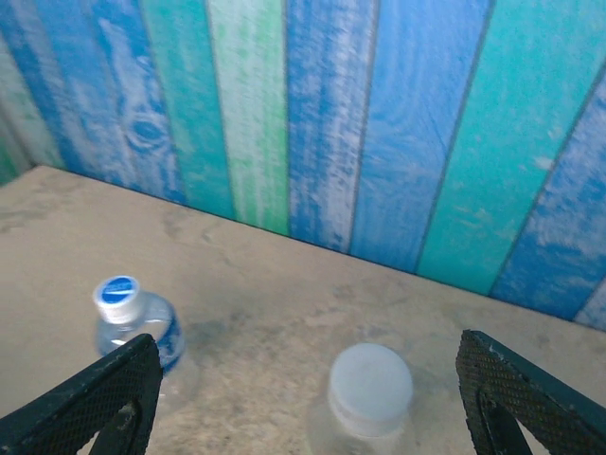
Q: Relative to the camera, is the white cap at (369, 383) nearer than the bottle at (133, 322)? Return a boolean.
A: True
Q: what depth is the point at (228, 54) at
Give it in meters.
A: About 0.426 m
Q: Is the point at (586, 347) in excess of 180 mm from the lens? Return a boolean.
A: True
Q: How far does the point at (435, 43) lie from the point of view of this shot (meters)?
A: About 0.332 m
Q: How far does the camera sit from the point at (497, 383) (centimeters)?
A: About 7.5 cm
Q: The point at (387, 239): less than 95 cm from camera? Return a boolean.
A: True
